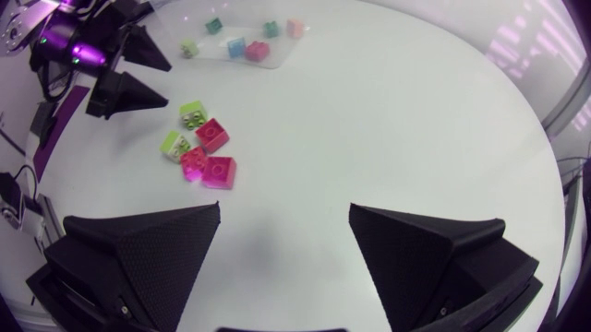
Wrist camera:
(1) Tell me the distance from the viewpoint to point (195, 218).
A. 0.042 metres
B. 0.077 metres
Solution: B
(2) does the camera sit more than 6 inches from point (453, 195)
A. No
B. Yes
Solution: B
